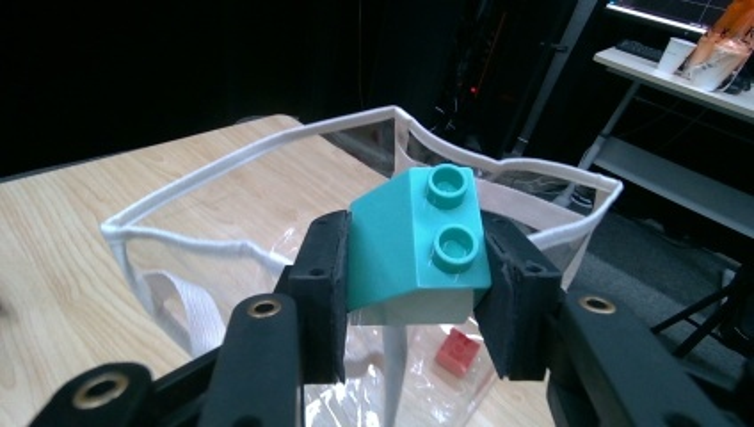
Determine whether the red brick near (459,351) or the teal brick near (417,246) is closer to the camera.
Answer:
The teal brick.
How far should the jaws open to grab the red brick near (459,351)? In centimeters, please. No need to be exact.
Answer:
Approximately 3 centimeters.
